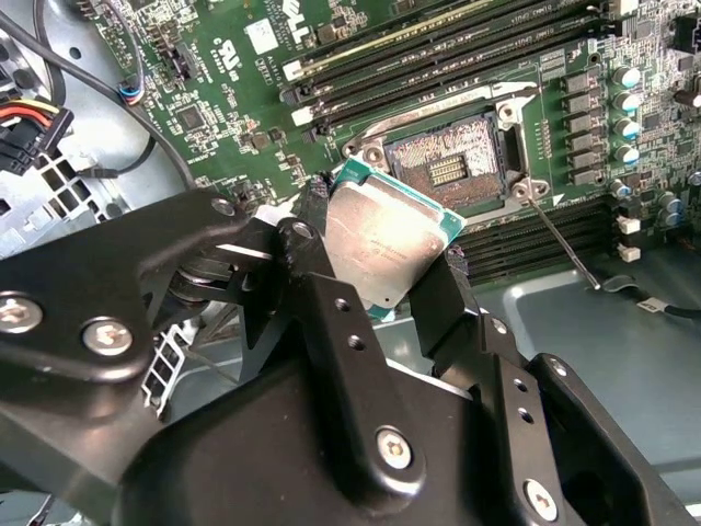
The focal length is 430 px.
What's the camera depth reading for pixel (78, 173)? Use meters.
0.246
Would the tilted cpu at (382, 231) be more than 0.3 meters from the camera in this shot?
No.
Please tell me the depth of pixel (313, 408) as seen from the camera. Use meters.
0.072
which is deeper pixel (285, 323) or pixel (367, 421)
pixel (285, 323)
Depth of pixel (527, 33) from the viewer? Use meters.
0.198
